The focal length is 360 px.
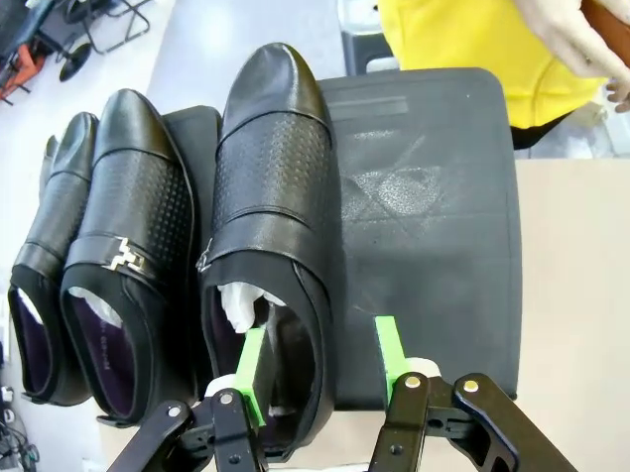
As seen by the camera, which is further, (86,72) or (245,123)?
(86,72)

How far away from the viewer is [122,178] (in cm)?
24.0

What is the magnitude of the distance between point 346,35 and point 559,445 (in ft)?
3.648

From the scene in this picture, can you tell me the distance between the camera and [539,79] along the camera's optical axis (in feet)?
1.052

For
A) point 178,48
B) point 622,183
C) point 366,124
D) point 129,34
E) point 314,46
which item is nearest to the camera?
point 366,124

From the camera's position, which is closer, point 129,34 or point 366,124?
point 366,124

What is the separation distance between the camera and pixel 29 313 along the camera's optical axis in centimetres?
24.8

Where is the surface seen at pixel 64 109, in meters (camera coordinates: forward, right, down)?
(1.983, -1.745, -0.890)

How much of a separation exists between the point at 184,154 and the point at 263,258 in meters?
0.159

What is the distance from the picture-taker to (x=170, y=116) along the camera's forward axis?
290 millimetres

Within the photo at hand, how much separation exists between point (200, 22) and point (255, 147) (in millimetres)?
2077

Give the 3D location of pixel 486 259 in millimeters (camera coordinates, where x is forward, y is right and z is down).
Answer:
(234, 121, 16)

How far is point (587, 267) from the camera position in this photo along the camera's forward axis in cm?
28.5

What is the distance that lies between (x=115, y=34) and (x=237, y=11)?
1.039 meters

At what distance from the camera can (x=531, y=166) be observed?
321 mm

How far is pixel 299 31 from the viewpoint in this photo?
1.579 meters

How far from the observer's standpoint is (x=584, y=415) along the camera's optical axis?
0.251m

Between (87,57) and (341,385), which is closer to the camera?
(341,385)

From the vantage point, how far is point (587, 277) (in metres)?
0.282

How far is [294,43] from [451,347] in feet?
5.524

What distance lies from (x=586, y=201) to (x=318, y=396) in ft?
1.070

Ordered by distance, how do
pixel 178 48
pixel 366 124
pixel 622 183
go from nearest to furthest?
pixel 366 124
pixel 622 183
pixel 178 48

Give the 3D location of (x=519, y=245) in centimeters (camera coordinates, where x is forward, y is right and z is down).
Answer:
(22.8, 14.5, 0.6)
